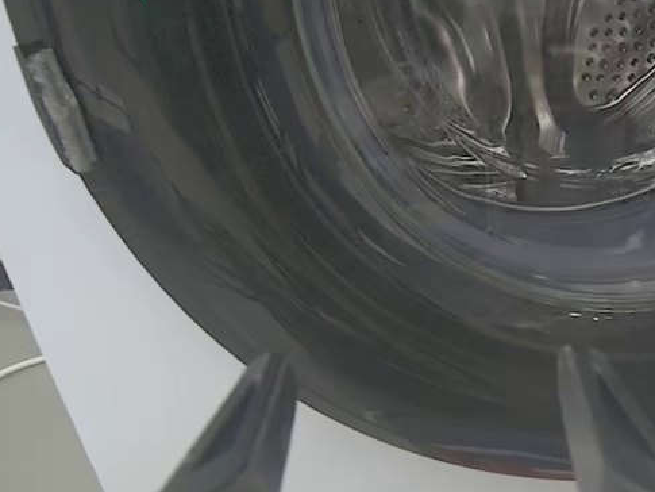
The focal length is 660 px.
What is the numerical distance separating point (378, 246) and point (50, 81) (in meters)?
0.146

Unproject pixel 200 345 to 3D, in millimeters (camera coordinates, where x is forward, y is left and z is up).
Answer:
(369, 67, -54)

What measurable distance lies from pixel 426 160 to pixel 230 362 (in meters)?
0.152

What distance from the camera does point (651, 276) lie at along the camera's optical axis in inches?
13.42

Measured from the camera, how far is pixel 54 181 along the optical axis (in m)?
0.324

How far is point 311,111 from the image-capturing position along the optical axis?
0.306 m

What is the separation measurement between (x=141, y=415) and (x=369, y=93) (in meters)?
0.224

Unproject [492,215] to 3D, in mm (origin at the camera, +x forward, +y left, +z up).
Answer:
(353, -88, 17)

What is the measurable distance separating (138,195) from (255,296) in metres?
0.064

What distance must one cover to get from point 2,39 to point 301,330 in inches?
6.52

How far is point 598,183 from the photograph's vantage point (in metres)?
0.355

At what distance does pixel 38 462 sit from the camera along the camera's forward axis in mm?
750

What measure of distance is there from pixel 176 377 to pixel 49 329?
0.067 m

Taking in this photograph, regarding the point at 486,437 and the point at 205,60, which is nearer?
the point at 205,60

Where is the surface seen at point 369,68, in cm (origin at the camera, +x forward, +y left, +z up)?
(31.5, -1.9, 8.0)

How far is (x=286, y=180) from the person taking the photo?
0.305m

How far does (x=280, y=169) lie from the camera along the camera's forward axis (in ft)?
0.993

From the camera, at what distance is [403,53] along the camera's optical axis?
31.9 centimetres

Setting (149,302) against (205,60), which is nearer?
(205,60)

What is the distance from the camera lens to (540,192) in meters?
0.357

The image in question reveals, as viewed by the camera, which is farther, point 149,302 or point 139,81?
point 149,302
